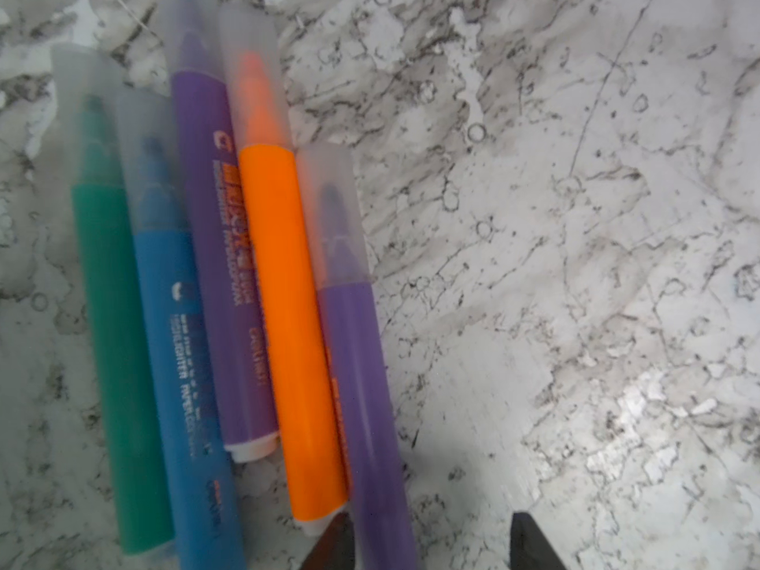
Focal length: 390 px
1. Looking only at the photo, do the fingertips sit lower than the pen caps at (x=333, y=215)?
Yes.
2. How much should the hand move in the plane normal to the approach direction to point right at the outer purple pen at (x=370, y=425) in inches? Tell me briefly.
0.6 in left and 0.6 in up, then it's aligned.
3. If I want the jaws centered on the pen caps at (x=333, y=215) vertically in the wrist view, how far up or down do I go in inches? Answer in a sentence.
Go 2.4 in up.
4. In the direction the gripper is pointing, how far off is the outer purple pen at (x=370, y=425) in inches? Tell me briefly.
Around 0.7 in forward.
